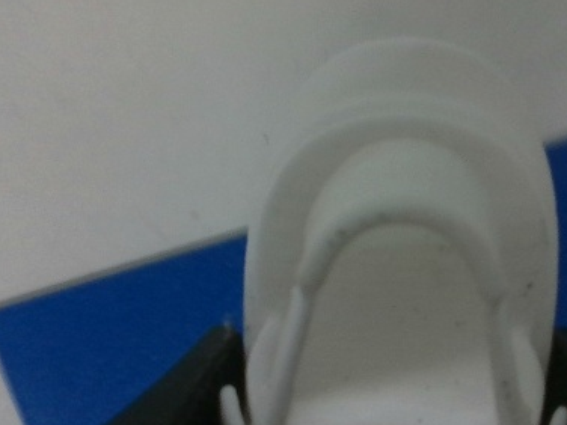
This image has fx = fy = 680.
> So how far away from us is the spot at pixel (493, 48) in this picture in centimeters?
15.4 centimeters
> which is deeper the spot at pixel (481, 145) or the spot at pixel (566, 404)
the spot at pixel (481, 145)
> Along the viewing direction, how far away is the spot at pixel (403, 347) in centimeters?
11.1 centimeters
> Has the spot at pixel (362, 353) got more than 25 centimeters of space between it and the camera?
nope
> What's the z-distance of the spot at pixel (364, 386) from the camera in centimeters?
10.9 centimeters
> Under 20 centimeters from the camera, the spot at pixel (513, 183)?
yep
